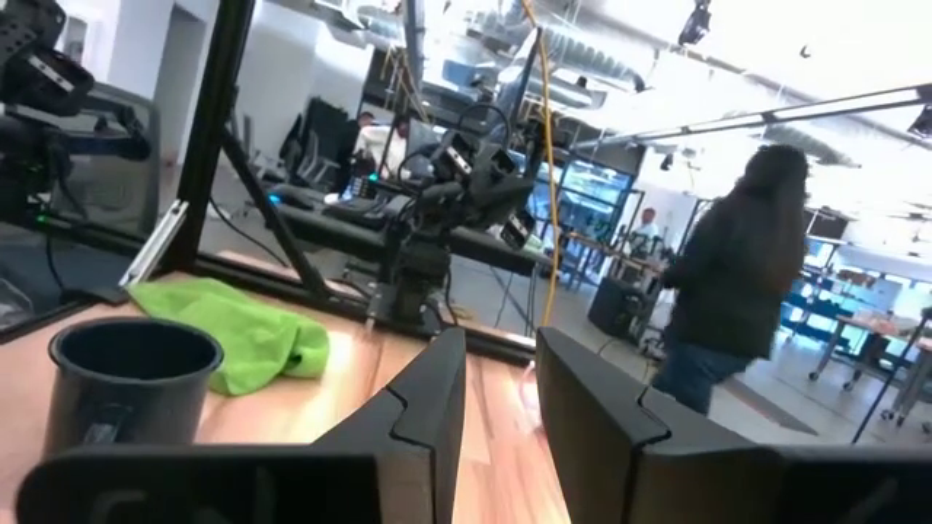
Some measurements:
> What horizontal-and-vertical displacement aligns the gripper with the handle @ (105, 428)? Measure in inches. A rough figure will do. Digits only. Use signs: + is right and up.
[-9, -5]
> Wrist camera view: which way, up or down, to aim the gripper at the black mug @ (137, 364)?
down
> Checking: how far is the black mug @ (137, 364) from my camera right now? Measure in inches. A rough figure will do. Digits only.
14
> Could you tell me how far to the left or right the black mug @ (137, 364) is from the fingers? Measure in inches. A rough figure will do. Digits only. Use signs: + is right.
-10
> Estimate how far from the lens the handle @ (105, 428) is. Measure in inches. A rough figure will do. Digits only.
11
